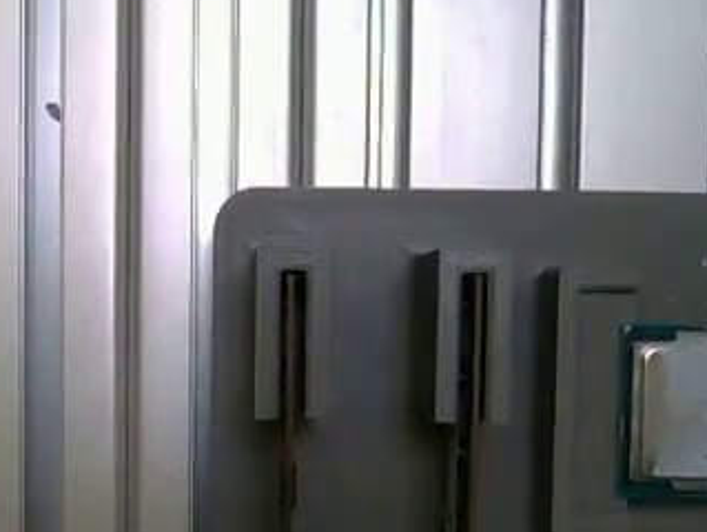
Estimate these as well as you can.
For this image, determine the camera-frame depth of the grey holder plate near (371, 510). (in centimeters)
Roughly 19.3 centimeters.

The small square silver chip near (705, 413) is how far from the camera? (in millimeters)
Roughly 193 millimeters.

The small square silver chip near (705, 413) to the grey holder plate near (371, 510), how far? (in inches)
Roughly 2.9 inches.

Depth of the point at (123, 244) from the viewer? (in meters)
Roughly 0.198 meters.

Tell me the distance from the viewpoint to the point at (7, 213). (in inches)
Roughly 7.7 inches.

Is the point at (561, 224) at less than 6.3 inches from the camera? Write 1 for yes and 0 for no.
0

